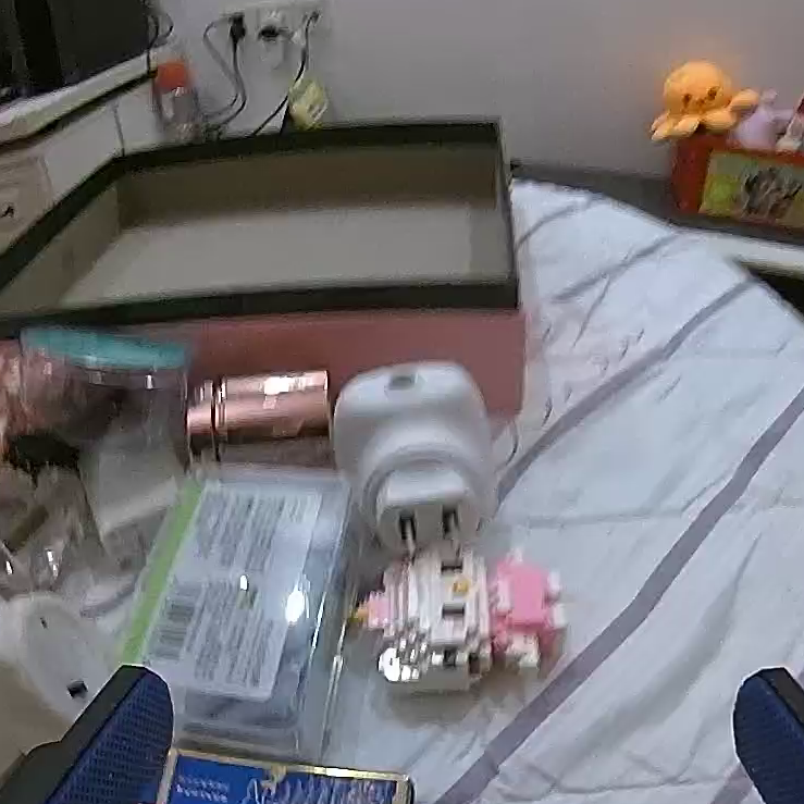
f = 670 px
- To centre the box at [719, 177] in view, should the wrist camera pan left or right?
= right
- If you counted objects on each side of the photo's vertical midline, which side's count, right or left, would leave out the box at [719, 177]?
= left
